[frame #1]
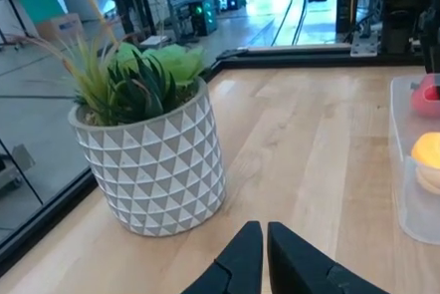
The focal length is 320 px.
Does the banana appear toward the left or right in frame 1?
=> right
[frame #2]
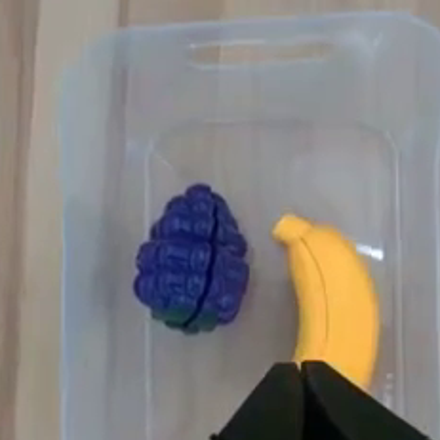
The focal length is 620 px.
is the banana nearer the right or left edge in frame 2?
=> right
